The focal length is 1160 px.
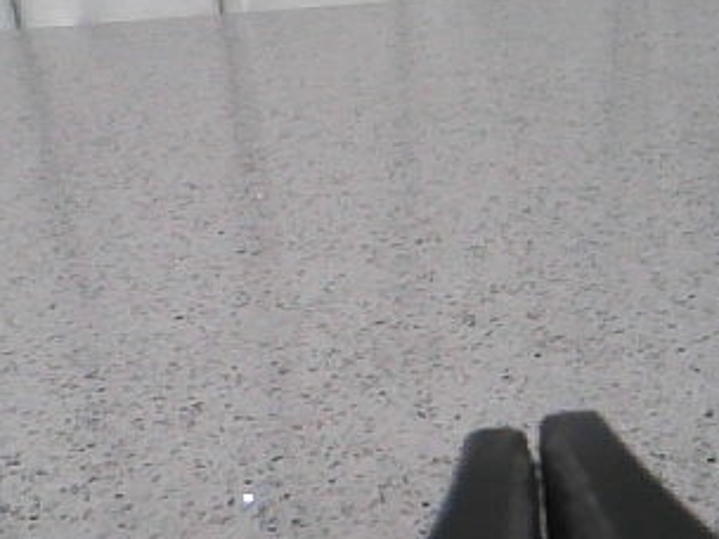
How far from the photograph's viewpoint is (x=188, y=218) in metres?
0.441

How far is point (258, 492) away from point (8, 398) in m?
0.094

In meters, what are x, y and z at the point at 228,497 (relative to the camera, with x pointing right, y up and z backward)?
(-0.031, -0.055, -0.285)

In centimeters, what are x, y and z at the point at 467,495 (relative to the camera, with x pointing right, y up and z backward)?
(0.9, -1.9, -9.7)

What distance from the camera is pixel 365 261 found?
393 millimetres

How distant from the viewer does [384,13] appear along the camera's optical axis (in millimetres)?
688

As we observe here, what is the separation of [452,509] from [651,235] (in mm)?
306

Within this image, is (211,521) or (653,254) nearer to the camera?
(211,521)

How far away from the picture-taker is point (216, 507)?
11.12 inches

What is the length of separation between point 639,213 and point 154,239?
0.173 meters

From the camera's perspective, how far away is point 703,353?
316 mm

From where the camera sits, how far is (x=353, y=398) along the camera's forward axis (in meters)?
0.318

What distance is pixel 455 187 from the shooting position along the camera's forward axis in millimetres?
440

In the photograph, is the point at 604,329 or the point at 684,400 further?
the point at 604,329

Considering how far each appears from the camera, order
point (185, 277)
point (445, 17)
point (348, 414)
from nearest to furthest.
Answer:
point (348, 414) < point (185, 277) < point (445, 17)

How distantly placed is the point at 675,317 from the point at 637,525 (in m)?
0.257

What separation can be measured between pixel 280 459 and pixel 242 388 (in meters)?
0.038

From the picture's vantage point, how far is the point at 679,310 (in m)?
0.338

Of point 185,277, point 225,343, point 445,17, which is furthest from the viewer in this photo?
point 445,17

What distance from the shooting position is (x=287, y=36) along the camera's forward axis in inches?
26.16

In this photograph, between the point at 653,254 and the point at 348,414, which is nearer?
the point at 348,414

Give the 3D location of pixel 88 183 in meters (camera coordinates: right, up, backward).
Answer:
(-0.110, 0.036, -0.487)

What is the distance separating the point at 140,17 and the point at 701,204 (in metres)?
0.439
